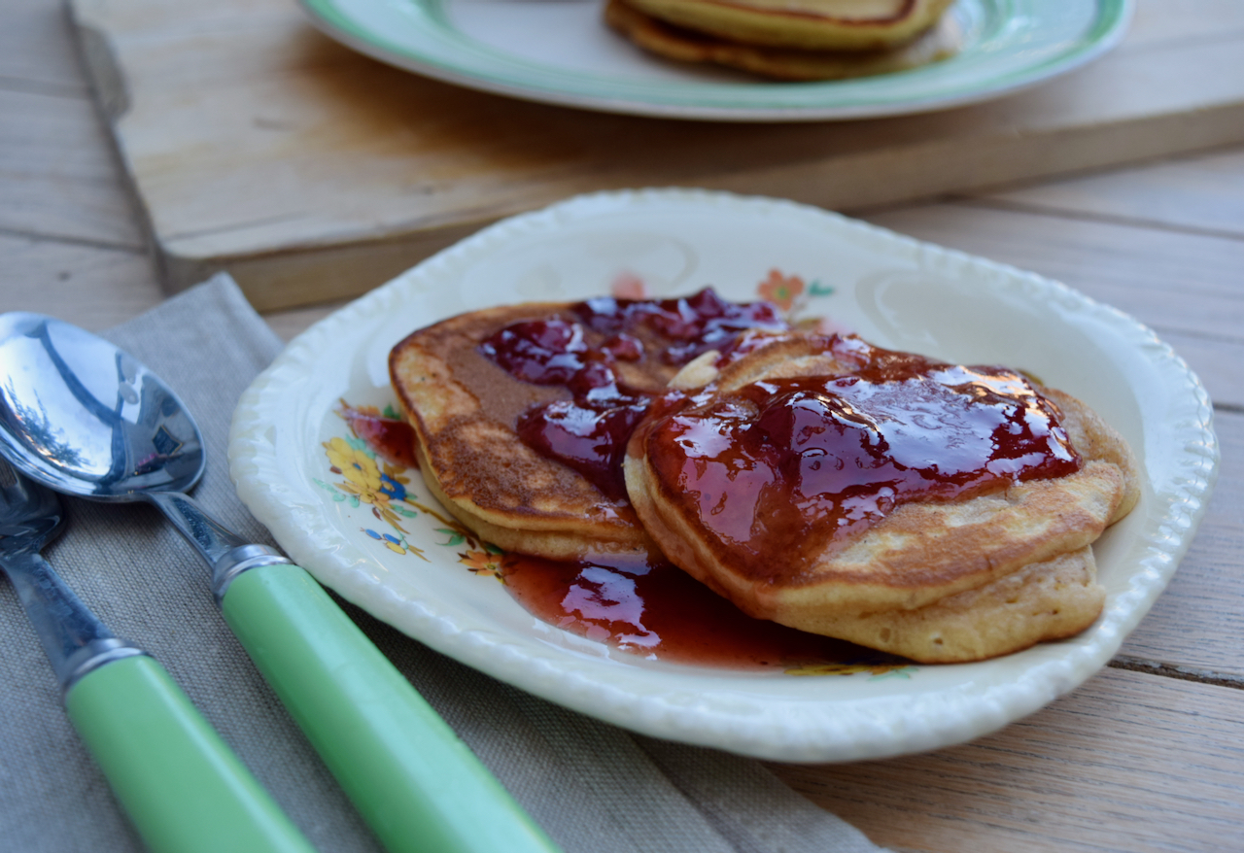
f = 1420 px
Range to the spot at column 1234, row 414 (cm)? Number only. Answer: 40.8
Who's closer to the camera, the stack of pancakes at pixel column 813, row 571 or the spot at column 1237, row 456? Answer: stack of pancakes at pixel column 813, row 571
Which has the larger distance to the camera, the spot at column 1009, row 311 or the spot at column 987, row 449? Answer: spot at column 1009, row 311
Tell me how far into the scene the pancake at pixel column 880, row 531 sits, measured from the camera. (Unit: cm) Number only. Answer: 30.0
